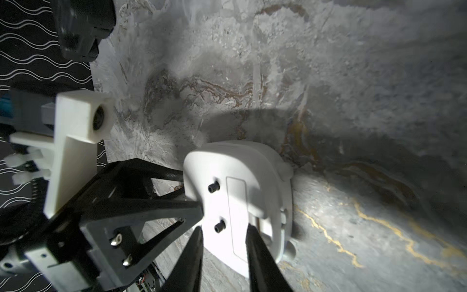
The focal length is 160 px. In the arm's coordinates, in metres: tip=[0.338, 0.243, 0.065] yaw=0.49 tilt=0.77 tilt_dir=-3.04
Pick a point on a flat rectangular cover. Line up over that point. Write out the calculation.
Flat rectangular cover: at (236, 202)
Spot straight below the gripper: (244, 221)
Offset right in the image ≈ -0.007 m
Offset up in the image ≈ 0.010 m
Image right, in the arm's axes = (cos(yaw), sin(yaw)) = (cos(0.49), sin(0.49)) = (0.882, 0.471)
Image up, in the arm's axes = (-sin(yaw), cos(yaw)) = (-0.471, 0.882)
Move = offset right × image right + offset up × image up = -0.007 × (0.882, 0.471) + 0.010 × (-0.471, 0.882) = (-0.011, 0.006) m
Goal = tip + move = (0.338, 0.243) + (-0.011, 0.006) = (0.327, 0.249) m
Distance to move = √((-0.011)² + 0.006²) = 0.013 m
Lined up already (within 0.02 m)? 0.013 < 0.02, so yes
